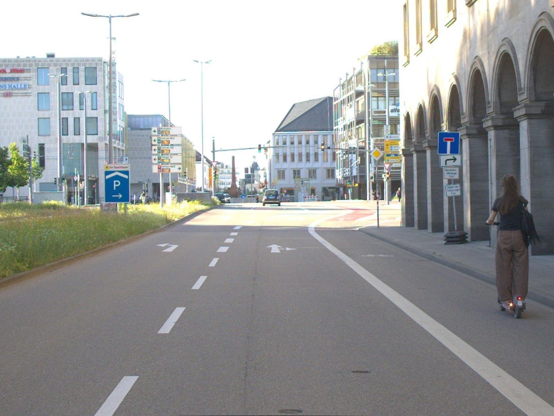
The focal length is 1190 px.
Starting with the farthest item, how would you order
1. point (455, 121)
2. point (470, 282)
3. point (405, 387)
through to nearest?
point (455, 121)
point (470, 282)
point (405, 387)

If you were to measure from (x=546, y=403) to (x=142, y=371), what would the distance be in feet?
11.1

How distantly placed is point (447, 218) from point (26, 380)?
30898 mm

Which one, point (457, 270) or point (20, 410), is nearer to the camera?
point (20, 410)

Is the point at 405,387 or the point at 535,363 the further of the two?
the point at 535,363

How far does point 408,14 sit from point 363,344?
36.6m

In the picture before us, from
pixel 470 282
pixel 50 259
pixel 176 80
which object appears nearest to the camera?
pixel 470 282

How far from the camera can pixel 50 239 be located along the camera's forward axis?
2333cm

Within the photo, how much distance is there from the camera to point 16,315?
14420 millimetres

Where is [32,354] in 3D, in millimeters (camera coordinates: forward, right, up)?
(11081, -2293, -1363)

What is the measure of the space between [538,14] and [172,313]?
42.5 ft

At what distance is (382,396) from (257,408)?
3.78 feet

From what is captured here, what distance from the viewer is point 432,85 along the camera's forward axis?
135ft

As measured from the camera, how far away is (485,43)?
1214 inches

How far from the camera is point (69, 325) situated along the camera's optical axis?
44.3 ft

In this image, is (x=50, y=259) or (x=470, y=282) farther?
(x=50, y=259)

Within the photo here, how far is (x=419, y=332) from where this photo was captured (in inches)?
517

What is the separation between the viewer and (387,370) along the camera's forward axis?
10.4 m

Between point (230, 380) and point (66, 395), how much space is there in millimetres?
1410

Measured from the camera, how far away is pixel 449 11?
1457 inches

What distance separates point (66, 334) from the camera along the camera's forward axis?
12.6m

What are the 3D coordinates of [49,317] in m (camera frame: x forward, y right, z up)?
(14.34, -2.75, -1.32)

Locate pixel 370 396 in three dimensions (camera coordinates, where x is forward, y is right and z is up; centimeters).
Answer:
(898, 71, -141)
